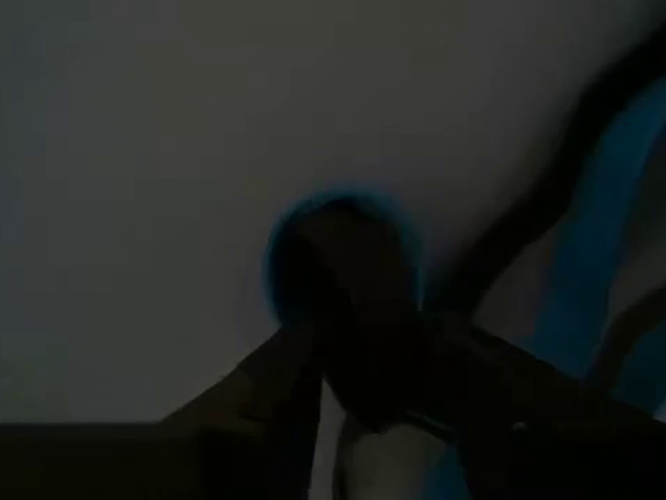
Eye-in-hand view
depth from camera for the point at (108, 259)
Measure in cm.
It's 13.8 cm away.
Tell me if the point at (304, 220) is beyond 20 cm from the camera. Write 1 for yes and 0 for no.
0
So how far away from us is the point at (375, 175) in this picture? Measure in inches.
Maybe 4.8 in.
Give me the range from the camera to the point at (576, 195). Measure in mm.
About 114 mm from the camera.
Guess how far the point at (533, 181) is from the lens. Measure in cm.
Roughly 11.7 cm.
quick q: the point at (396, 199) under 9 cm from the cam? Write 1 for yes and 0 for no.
0
